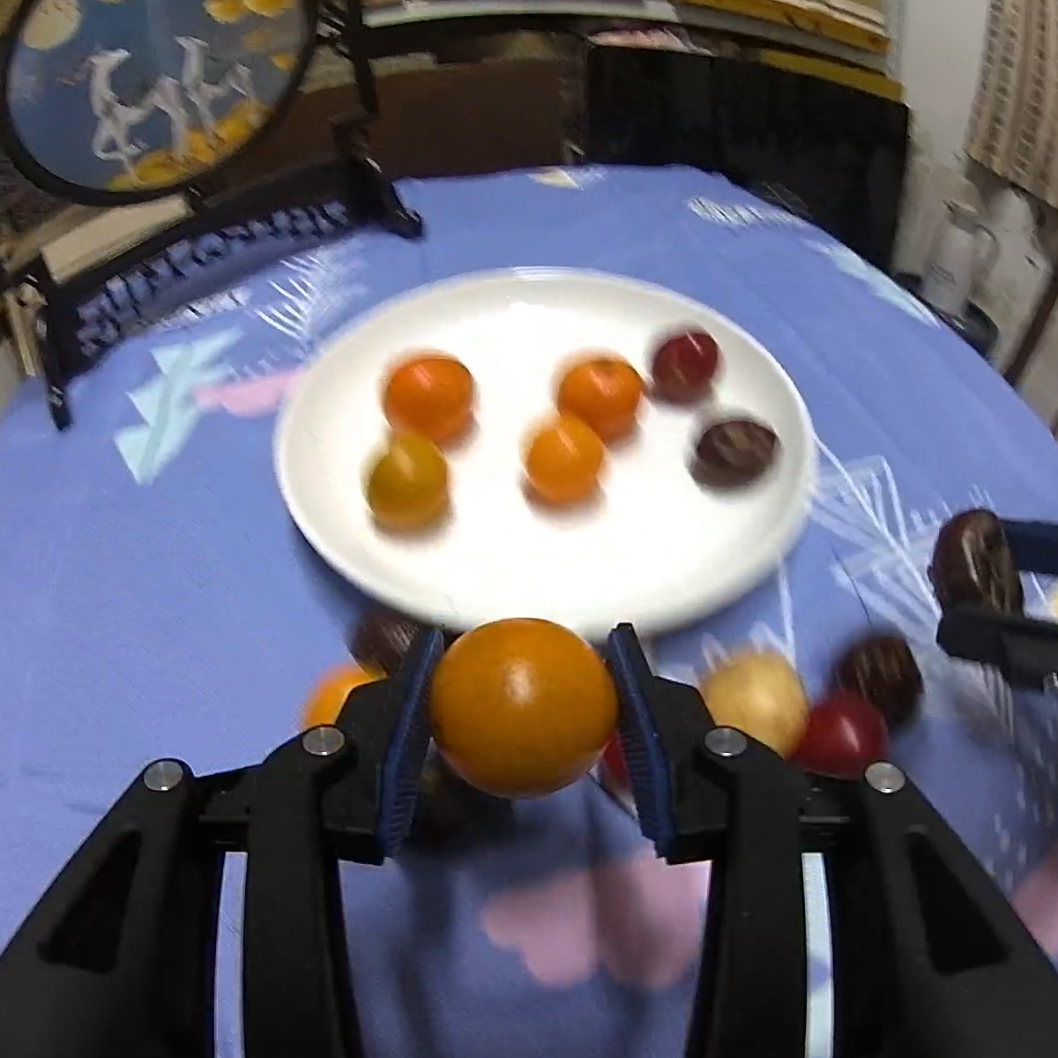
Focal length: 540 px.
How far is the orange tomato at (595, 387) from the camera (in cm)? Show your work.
Real span ~ 3.8 cm
Edges: (567, 369), (636, 414)
Span in pixels = sqrt((636 - 567)**2 + (414 - 369)**2) = 82 px
Depth = focal length * real span / span in pixels = 540 * 3.8 / 82 = 25.0 cm
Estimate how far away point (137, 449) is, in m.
0.29
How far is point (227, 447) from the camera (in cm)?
28.2
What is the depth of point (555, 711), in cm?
9.0
